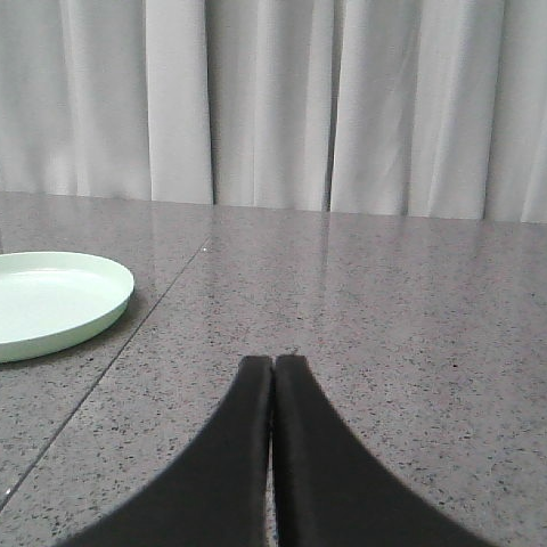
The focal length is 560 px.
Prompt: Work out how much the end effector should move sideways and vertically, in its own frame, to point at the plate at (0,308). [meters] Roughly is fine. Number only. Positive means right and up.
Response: -0.21, -0.13

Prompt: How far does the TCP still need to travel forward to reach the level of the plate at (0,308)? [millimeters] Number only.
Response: 302

